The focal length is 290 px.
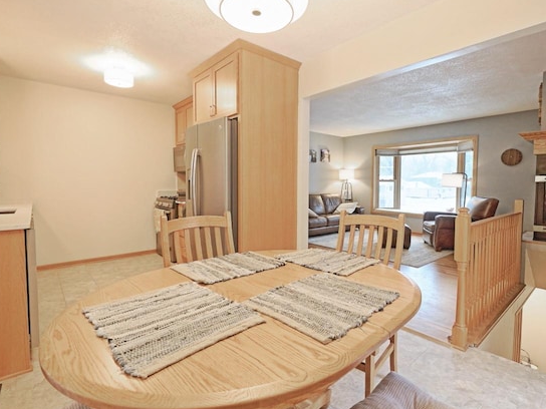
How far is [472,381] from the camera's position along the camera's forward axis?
67.0 inches

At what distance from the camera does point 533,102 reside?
168 inches

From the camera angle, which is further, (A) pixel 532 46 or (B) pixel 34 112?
(B) pixel 34 112

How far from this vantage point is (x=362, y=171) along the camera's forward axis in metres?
7.44

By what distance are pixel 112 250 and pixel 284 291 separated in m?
4.17

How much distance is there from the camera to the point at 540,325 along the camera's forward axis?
364cm

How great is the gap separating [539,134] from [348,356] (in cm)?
381

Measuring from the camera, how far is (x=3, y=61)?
3217 mm

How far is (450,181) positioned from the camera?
547 centimetres

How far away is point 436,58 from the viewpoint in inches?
78.9

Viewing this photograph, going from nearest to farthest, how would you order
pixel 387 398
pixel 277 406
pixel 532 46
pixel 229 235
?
pixel 277 406, pixel 387 398, pixel 229 235, pixel 532 46

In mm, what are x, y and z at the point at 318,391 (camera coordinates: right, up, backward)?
(101, -408, -634)

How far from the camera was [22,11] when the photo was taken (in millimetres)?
2268

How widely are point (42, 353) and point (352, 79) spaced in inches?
103

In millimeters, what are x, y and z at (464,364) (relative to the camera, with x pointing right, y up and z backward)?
(1270, -1060, -1866)

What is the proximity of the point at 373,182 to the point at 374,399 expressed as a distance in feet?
22.3

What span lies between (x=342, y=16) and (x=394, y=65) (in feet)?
1.78

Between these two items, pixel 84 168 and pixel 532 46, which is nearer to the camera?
pixel 532 46

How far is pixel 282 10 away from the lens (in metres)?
1.38

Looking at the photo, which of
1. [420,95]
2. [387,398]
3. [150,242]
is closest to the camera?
[387,398]

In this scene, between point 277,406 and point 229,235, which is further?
point 229,235

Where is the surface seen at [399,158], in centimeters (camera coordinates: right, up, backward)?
(311, 111, -693)

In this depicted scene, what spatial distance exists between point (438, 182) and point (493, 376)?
5.35 metres
